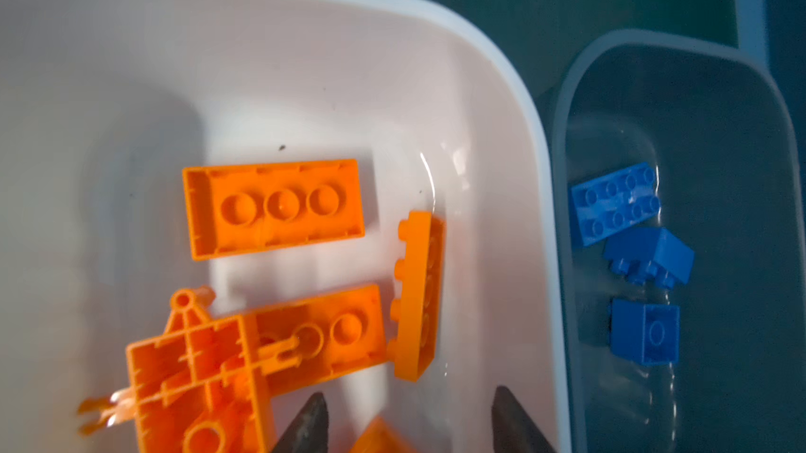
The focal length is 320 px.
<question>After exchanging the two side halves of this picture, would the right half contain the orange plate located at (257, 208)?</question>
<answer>yes</answer>
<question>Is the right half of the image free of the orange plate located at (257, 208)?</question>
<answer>yes</answer>
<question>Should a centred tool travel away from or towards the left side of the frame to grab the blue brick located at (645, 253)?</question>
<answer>away from</answer>
